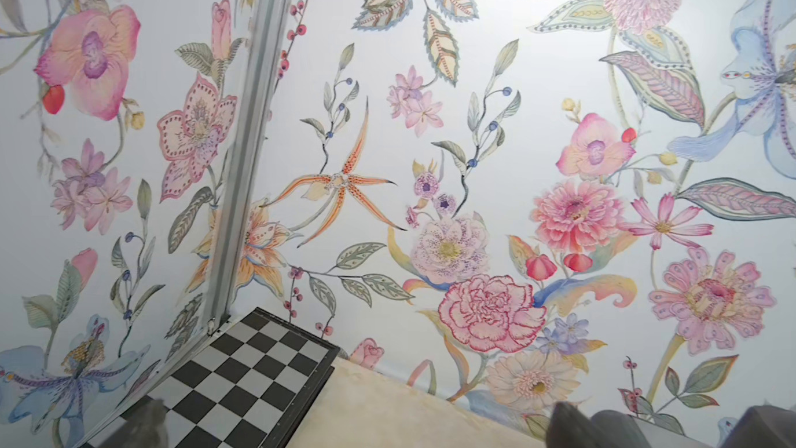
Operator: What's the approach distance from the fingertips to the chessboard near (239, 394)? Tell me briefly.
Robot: Still 0.267 m.
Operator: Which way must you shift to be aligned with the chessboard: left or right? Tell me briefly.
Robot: That's left.
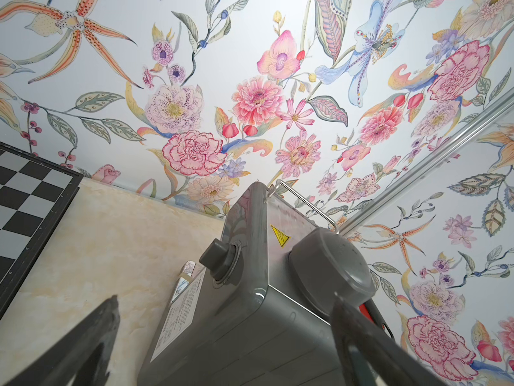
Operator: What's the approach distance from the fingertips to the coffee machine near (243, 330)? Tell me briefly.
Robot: Still 0.058 m.
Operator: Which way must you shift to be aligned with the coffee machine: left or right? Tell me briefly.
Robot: That's right.
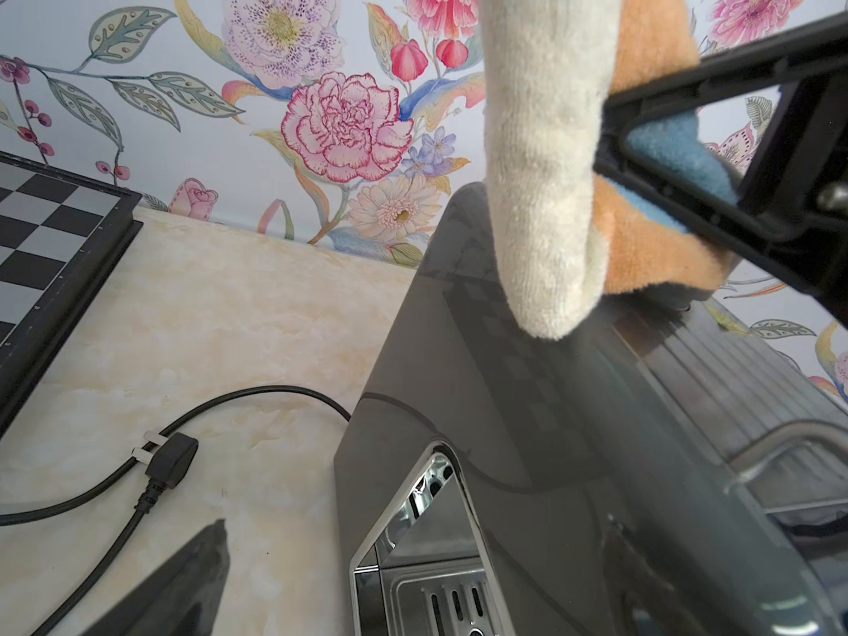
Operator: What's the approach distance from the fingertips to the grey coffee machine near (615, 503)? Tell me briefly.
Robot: Still 0.006 m.
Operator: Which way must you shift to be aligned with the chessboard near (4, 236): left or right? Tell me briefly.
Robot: That's left.
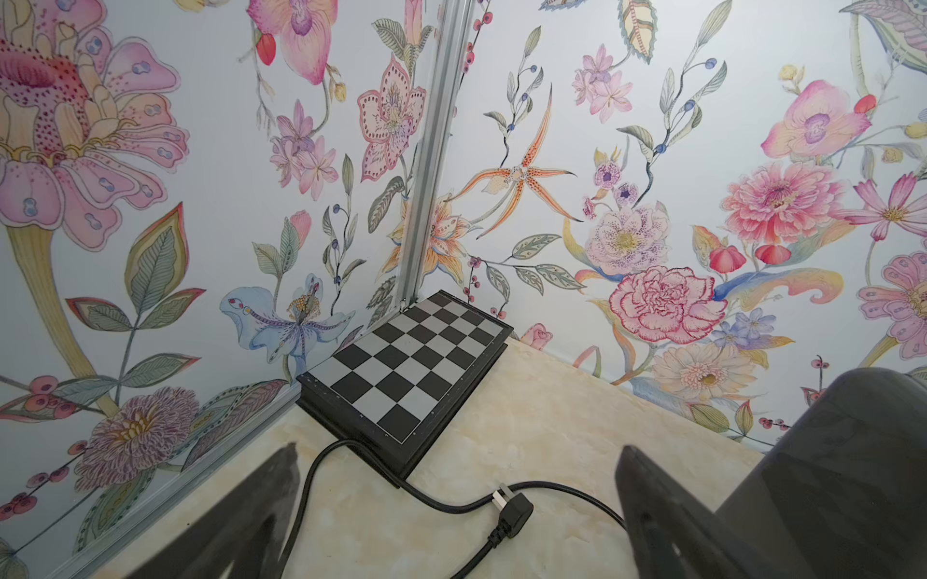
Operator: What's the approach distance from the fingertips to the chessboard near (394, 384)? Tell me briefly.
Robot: Still 0.236 m.
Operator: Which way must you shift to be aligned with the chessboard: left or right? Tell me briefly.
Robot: That's left.
